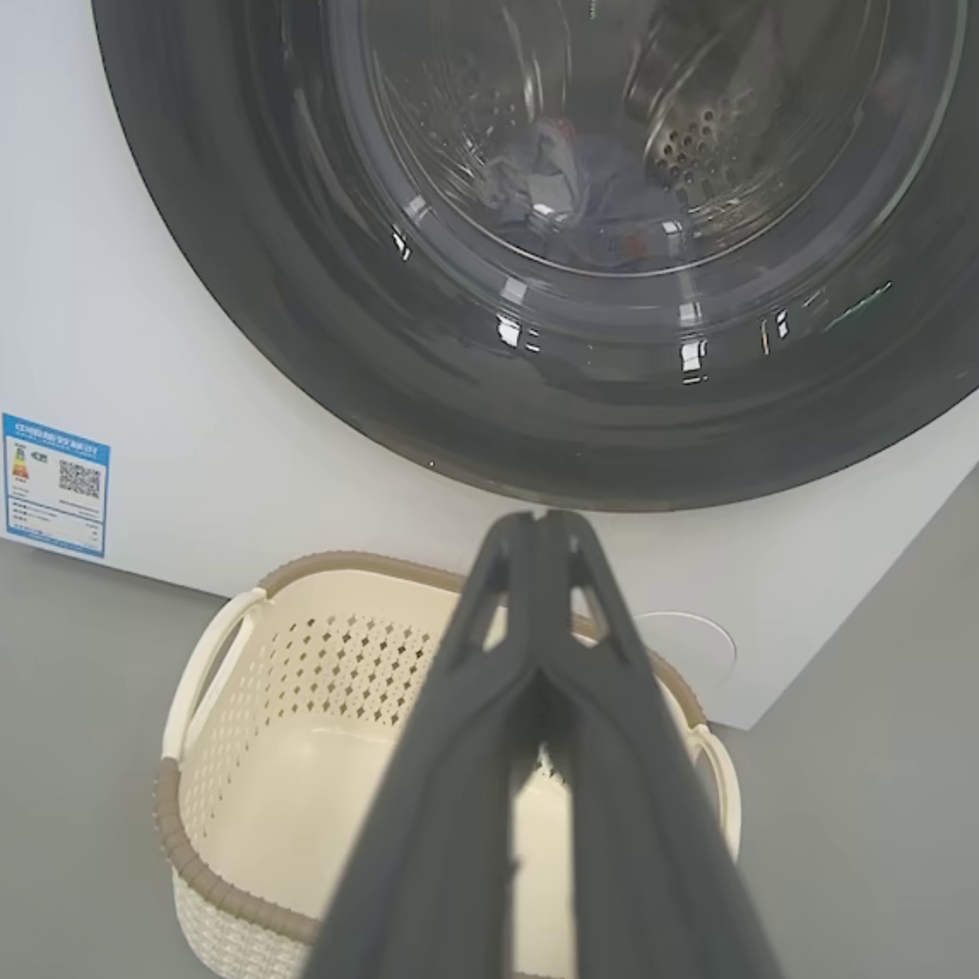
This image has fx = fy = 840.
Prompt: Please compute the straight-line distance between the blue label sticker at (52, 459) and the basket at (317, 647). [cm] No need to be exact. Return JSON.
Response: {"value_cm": 21}

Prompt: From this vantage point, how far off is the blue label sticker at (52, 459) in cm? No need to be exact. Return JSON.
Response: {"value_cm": 53}

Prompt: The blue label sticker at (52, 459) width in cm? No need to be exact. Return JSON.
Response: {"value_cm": 7}

